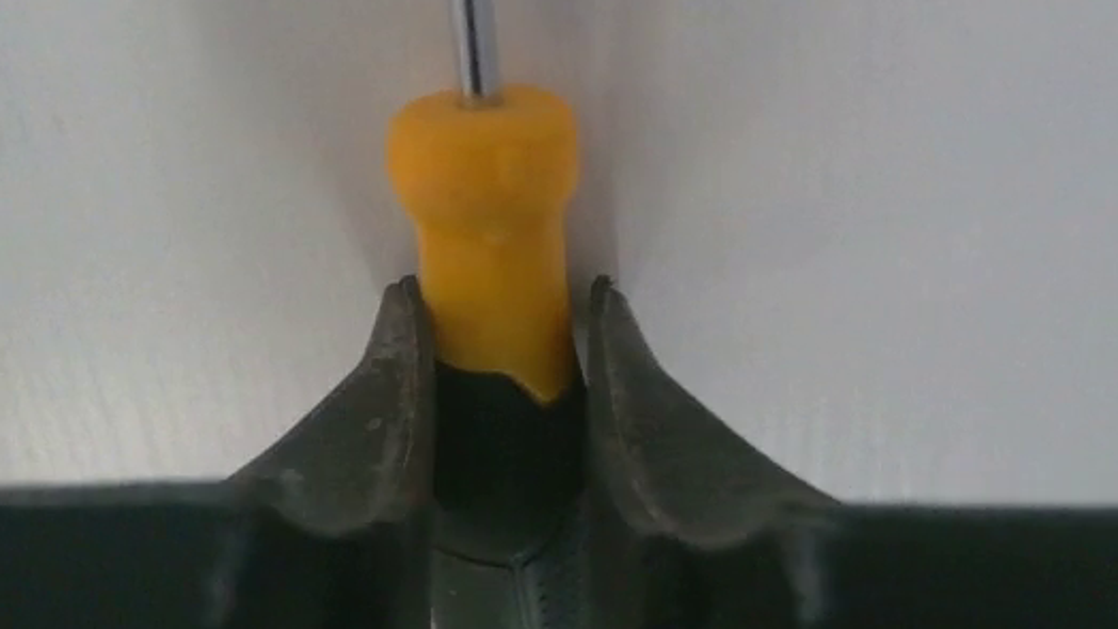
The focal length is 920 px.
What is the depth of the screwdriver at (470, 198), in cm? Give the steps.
Actual span ≈ 2.3 cm
Endpoints: (399, 201), (569, 195)
Span in the image = sqrt((569 - 399)^2 + (201 - 195)^2) = 170 px
Depth = focal length * actual span / span in the image = 920 * 2.3 / 170 = 12.4 cm
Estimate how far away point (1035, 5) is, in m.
0.13
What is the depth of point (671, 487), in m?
0.07
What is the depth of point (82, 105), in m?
0.14
